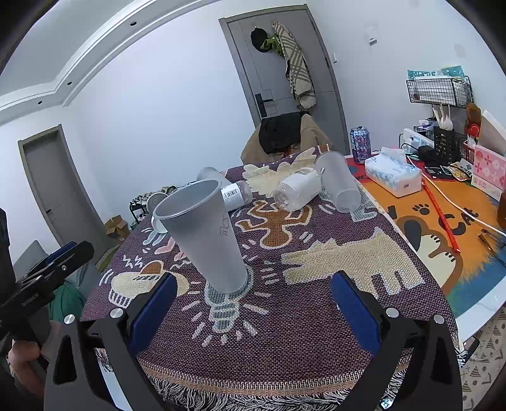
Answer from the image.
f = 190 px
<question>If the right half of the photo were blacked out, could you still see the soda can at (359, 136)?</question>
<answer>no</answer>
<question>Is the tissue pack at (399, 177) less or more of a hazard to an arm working on the right side of the view than to one on the left?</question>
<answer>more</answer>
<question>Tapping the tissue pack at (399, 177) on its left edge sends it which way, away from the centre or toward the centre of the image?</question>
<answer>away from the centre</answer>
<question>For a time-of-flight sensor at the lens, would the tissue pack at (399, 177) or the frosted cup at (194, 216) return its echo earlier? Answer the frosted cup at (194, 216) or the tissue pack at (399, 177).</question>
<answer>the frosted cup</answer>
<question>Does `assert z(the frosted cup at (194, 216)) >= z(the tissue pack at (399, 177))` pass, with z the distance along the camera's optical axis?</question>
<answer>no</answer>
